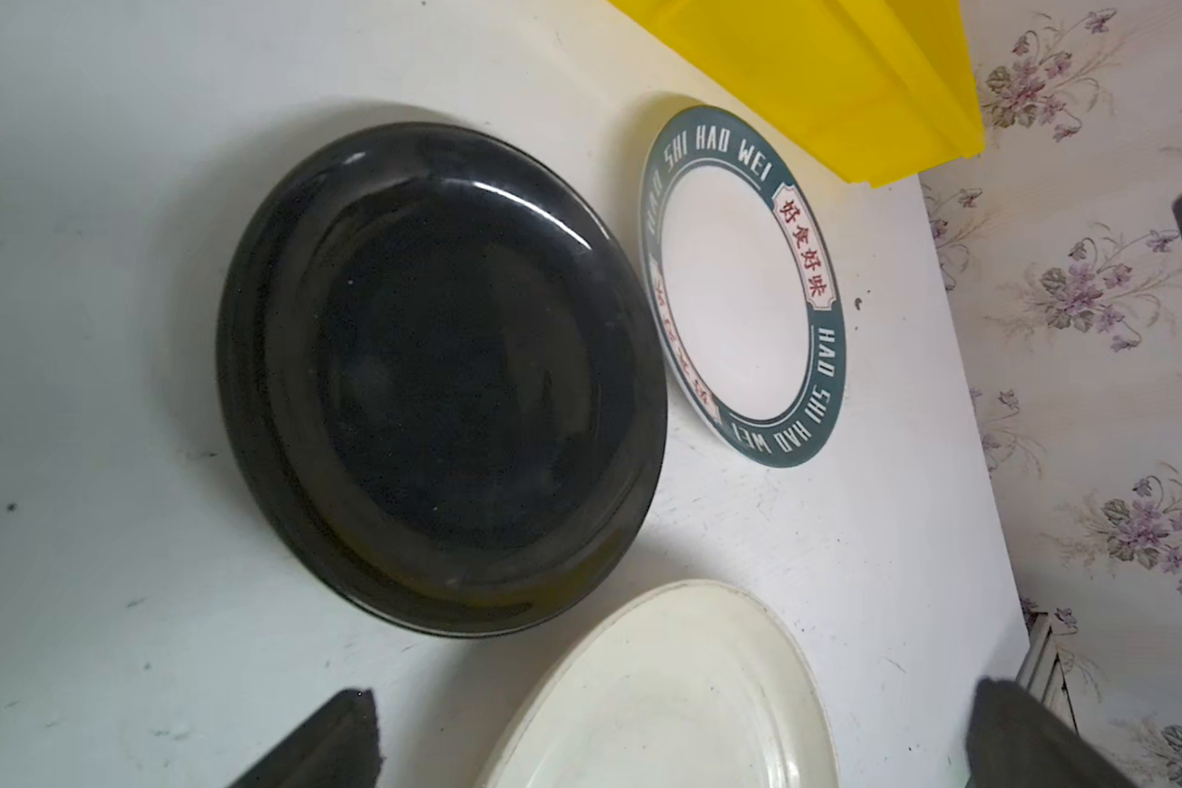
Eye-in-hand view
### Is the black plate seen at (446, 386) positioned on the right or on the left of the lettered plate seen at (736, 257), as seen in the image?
Left

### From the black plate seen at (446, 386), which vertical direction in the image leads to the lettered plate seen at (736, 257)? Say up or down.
Up

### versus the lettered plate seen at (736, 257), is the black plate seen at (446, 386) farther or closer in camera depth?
Closer

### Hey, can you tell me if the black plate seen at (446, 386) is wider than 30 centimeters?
Nope

